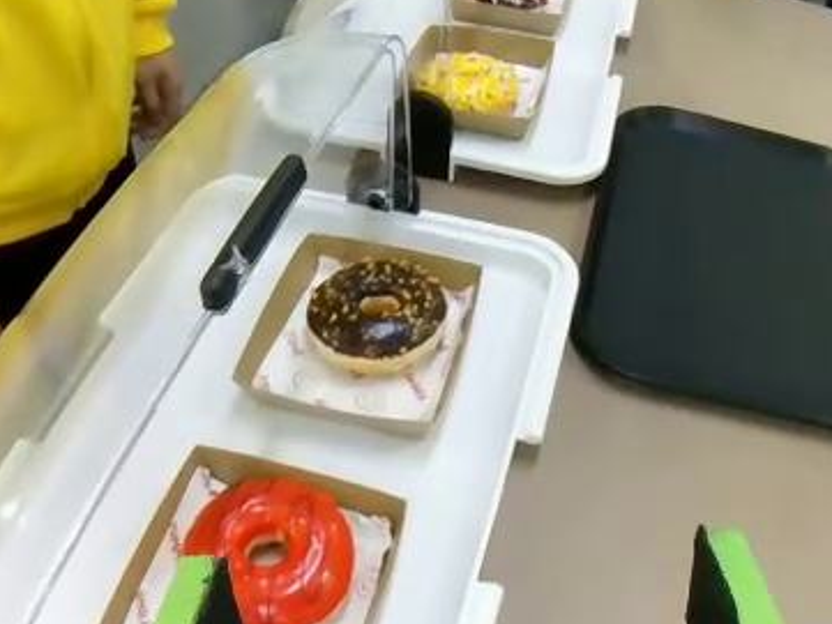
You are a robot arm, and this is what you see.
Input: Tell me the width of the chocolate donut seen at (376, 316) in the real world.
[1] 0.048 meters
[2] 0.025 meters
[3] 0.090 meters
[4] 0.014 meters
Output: 3
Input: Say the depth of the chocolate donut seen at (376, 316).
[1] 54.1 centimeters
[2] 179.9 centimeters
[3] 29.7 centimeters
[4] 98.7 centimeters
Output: 1
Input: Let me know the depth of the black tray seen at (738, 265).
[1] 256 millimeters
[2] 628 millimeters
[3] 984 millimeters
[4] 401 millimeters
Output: 2
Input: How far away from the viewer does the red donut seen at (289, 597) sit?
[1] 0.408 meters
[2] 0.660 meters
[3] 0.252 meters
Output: 1
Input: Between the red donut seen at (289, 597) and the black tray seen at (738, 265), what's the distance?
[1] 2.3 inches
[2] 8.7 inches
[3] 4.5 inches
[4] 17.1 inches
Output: 4
